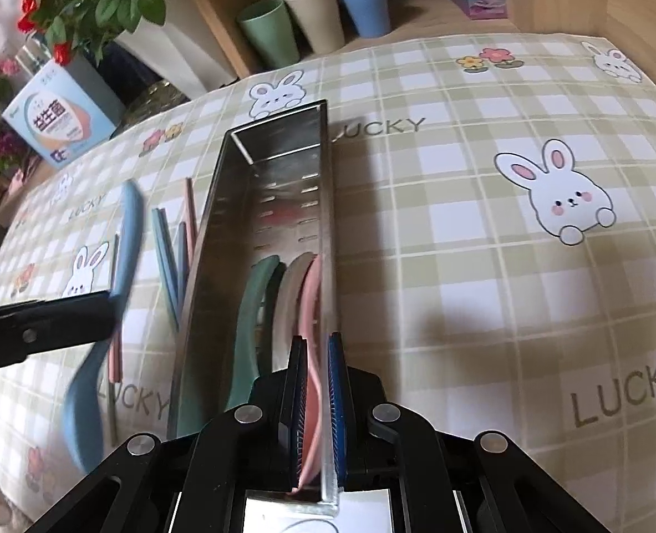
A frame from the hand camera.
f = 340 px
1. Which has the lower depth value, the surface at column 191, row 257 or the surface at column 400, row 457?
surface at column 400, row 457
2. Depth estimate for the surface at column 45, row 443, please. I need it in centimetres. A rough figure will do. Leave out the unit.
22
3. Tell me how much more distant the surface at column 133, row 165 is than the surface at column 25, row 315. I need it in centimetres. A rough figure will do. Leave out the unit.
31
